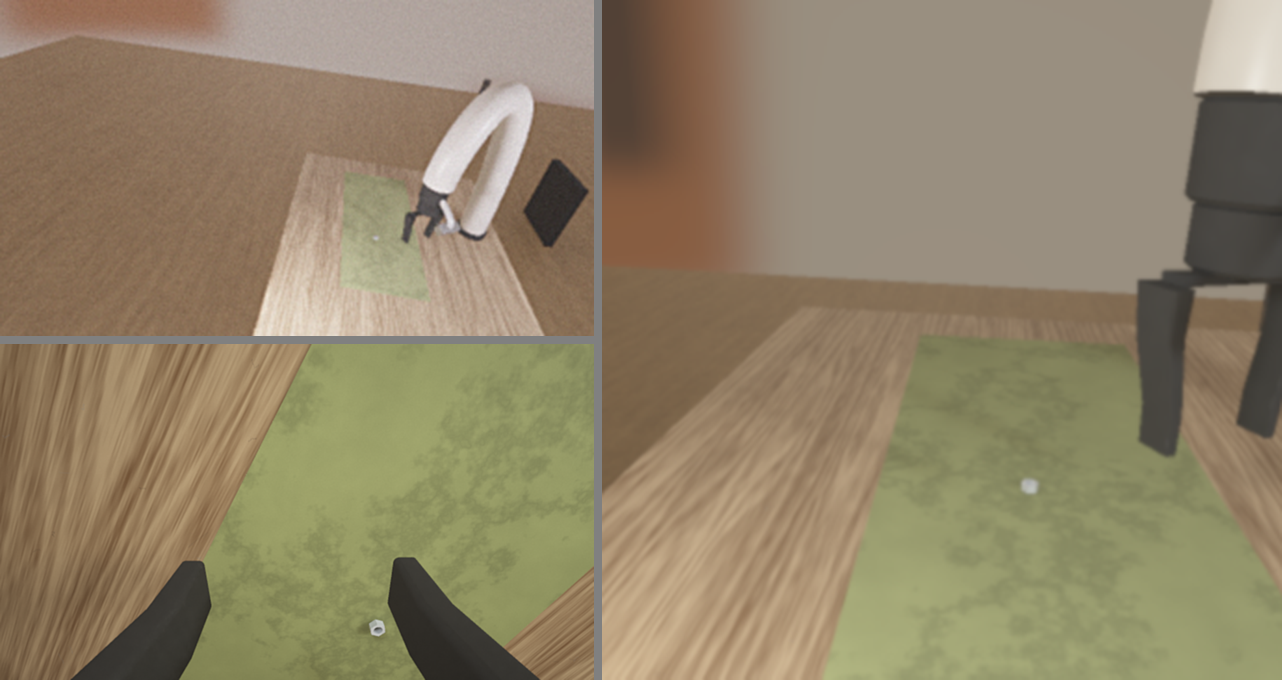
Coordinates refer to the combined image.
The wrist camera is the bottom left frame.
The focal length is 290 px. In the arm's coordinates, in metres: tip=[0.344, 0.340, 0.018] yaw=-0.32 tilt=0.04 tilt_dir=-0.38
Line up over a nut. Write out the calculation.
Nut: at (378, 630)
Spot straight below the gripper: (293, 513)
Gap right in the image: about 0.058 m
Gap up in the image: about -0.093 m
Image right, in the arm's axes = (cos(yaw), sin(yaw)) = (cos(-0.32), sin(-0.32)) = (0.949, -0.315)
Image up, in the arm's axes = (-sin(yaw), cos(yaw)) = (0.315, 0.949)
Move = gap right * image right + gap up * image up = 0.058 * (0.949, -0.315) + (-0.093) * (0.315, 0.949) = (0.026, -0.107) m
Goal = tip + move = (0.344, 0.340) + (0.026, -0.107) = (0.370, 0.233) m
Distance to move = sqrt(0.026^2 + (-0.107)^2) = 0.110 m
Lined up before moving (within 0.02 m)? 0.110 >= 0.02, so no
